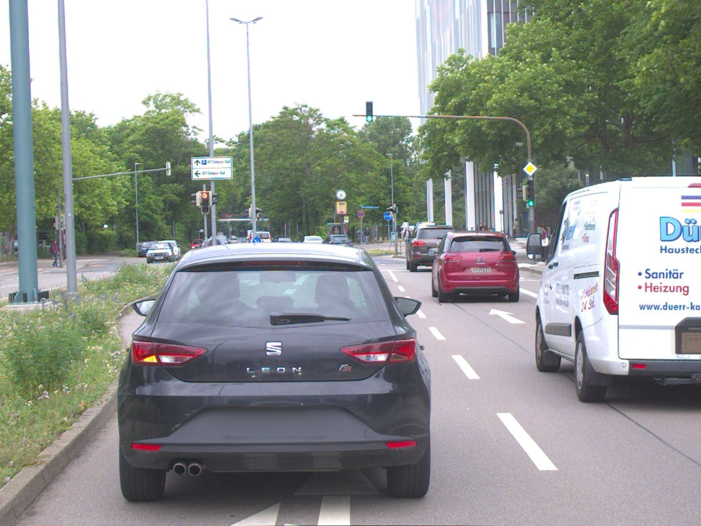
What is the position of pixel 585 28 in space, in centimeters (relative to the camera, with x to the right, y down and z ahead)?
(1042, -1031, 6641)

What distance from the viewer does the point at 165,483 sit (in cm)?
736

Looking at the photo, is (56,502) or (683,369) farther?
(683,369)

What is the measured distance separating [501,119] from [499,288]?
3001 centimetres

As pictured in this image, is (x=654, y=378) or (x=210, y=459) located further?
(x=654, y=378)

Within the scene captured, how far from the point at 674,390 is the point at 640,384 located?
0.44m

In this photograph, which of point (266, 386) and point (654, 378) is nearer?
point (266, 386)

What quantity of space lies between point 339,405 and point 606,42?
193 ft

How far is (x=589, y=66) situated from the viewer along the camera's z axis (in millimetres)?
62094

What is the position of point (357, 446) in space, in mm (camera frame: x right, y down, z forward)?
(34, 893, 7343)

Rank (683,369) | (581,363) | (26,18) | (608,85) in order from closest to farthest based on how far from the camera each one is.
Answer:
(683,369) → (581,363) → (26,18) → (608,85)

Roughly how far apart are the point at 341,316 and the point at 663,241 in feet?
17.1

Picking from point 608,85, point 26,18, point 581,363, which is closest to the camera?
point 581,363

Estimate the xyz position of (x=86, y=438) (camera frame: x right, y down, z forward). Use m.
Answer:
(-1.83, 1.21, 10.46)

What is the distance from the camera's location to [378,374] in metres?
7.49

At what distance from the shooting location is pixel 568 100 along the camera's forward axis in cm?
6114

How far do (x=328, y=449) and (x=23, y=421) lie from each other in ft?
14.8

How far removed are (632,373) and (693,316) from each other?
0.67 metres

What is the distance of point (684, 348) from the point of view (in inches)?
471

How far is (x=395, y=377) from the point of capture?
743cm

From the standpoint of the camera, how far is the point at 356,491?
7.43m

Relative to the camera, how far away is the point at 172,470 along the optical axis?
746 centimetres

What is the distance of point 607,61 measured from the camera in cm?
6298
